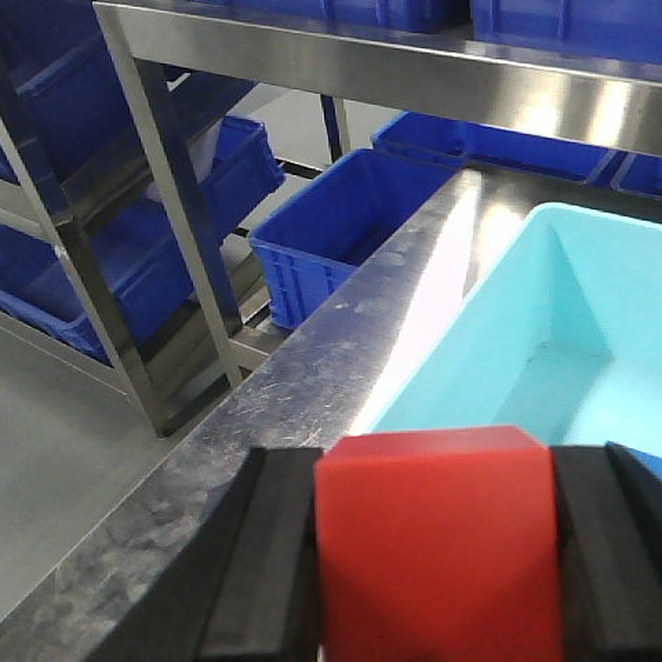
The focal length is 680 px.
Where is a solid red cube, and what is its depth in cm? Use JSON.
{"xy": [437, 517], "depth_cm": 9.2}
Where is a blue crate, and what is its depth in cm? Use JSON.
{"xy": [324, 233], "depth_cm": 110.4}
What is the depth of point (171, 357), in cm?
131.9
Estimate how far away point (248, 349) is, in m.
1.00
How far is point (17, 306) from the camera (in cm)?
128.8
